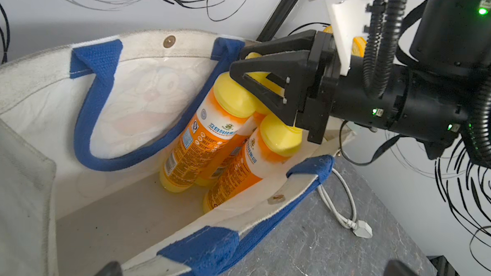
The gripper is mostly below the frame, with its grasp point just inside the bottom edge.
Please find the distance between the yellow squat bottle at 226,109 and the gripper's fingertips. No need to be exact. Answer: 21 centimeters
how far ahead of the gripper tips is the bag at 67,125 along its axis
No need to be exact. Answer: 15 centimeters
Please say whether the bag lies to the right of the robot's hand. Answer: no
